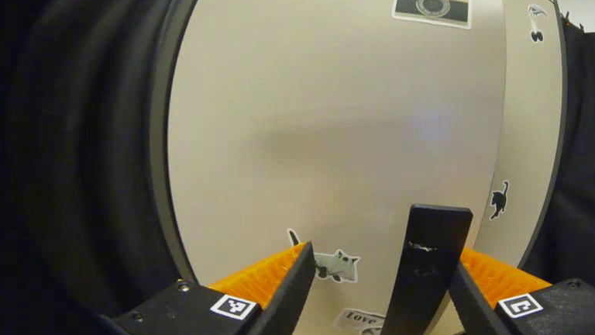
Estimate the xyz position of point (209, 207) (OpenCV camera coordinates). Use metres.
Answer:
(-0.069, 0.035, 0.180)

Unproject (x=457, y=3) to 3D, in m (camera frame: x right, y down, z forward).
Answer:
(0.083, -0.106, 0.089)

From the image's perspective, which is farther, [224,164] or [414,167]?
[224,164]

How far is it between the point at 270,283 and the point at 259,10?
181 mm

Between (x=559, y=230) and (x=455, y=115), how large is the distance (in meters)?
0.355

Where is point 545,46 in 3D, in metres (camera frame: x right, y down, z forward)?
(0.319, -0.181, 0.165)

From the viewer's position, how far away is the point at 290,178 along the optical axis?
14.8cm

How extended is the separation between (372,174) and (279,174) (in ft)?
0.182

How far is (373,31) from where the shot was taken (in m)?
0.112

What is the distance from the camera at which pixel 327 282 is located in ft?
0.520

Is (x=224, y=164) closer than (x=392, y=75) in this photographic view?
No

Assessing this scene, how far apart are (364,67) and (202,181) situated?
0.142 meters

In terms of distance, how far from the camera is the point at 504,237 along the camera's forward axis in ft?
0.761

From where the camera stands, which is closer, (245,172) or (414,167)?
(414,167)

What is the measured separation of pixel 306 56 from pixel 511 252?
1.261ft

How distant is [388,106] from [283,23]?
3.53 inches

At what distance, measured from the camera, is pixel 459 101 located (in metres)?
0.102

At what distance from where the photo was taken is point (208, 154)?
170 mm

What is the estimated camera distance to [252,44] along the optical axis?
5.57 inches

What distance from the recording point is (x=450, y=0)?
90mm

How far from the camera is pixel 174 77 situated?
17.3cm
